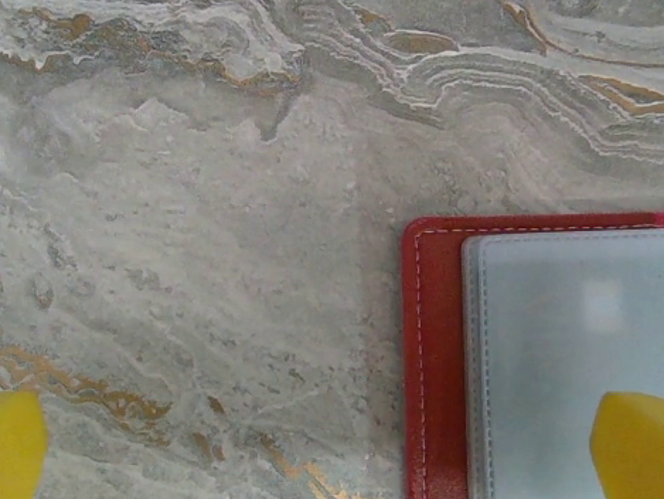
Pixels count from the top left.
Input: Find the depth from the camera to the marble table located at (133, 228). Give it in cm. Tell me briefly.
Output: 12.6 centimeters, roughly.
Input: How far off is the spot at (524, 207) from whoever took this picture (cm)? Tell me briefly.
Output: Its depth is about 13.1 centimeters.
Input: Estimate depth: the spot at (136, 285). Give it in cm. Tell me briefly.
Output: About 12.6 centimeters.
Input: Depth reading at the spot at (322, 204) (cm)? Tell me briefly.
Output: I'd estimate 12.9 centimeters.
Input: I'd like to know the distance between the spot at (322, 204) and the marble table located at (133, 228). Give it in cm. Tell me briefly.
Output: Somewhere around 4.4 centimeters.
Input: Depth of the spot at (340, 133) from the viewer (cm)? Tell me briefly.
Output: Approximately 12.8 centimeters.
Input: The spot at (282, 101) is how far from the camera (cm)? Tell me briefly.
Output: The camera is 12.8 centimeters from the spot at (282, 101).
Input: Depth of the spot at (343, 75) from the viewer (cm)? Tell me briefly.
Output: It's about 12.8 centimeters away.
